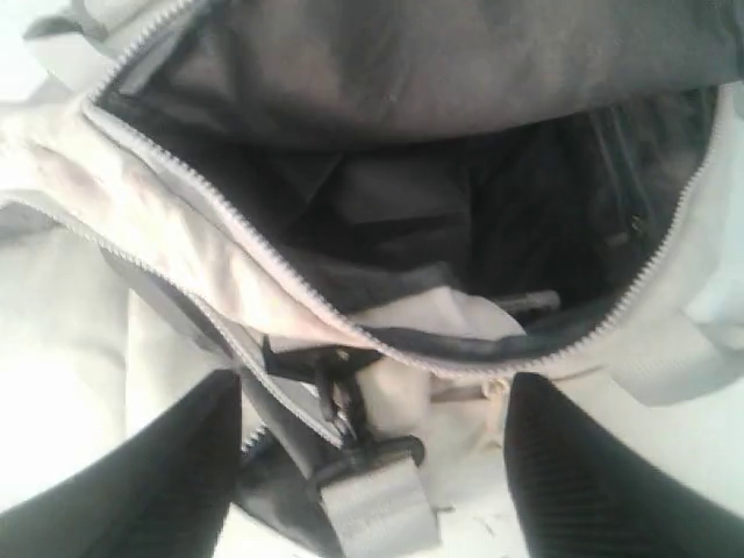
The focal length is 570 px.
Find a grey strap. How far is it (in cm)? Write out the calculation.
Location: (378, 510)
Endpoints: (336, 531), (425, 500)
Apparent size = sqrt((425 - 336)^2 + (531 - 500)^2) = 94 px
Actual size: about 3.8 cm
Depth = focal length * actual size / apparent size = 570 * 3.8 / 94 = 23.0 cm
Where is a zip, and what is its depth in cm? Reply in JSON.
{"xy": [262, 250], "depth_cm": 18.9}
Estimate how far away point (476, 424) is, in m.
0.254
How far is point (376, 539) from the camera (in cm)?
23.8
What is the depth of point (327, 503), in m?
0.234
